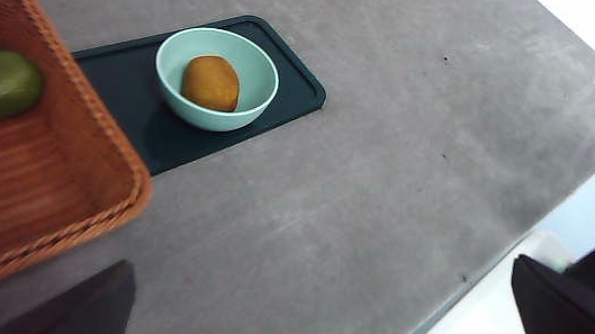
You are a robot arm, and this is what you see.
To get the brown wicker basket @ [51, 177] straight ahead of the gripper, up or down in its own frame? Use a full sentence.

In the gripper's frame, the vertical direction toward the brown wicker basket @ [51, 177] is down.

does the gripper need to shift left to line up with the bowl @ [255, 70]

yes

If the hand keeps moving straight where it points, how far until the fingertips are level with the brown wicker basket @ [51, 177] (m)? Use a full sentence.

Along where the gripper points, the separation between its tips and the brown wicker basket @ [51, 177] is 0.292 m.

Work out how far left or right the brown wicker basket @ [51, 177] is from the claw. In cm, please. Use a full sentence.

The side-to-side move that centers the gripper on the brown wicker basket @ [51, 177] is 23.2 cm left.

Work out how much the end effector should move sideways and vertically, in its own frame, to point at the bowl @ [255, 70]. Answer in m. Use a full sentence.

Aligning the claw with the bowl @ [255, 70] in gripper coordinates takes 0.076 m left and 0.042 m down.

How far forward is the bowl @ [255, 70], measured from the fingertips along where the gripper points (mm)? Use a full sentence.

The along-axis distance from the fingertips to the bowl @ [255, 70] works out to 440 mm.

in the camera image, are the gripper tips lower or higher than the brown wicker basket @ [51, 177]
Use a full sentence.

In the camera image, the gripper tips appear lower than the brown wicker basket @ [51, 177].

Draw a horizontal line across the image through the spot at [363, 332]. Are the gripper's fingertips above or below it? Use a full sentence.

In the image, the gripper's fingertips are above the spot at [363, 332].

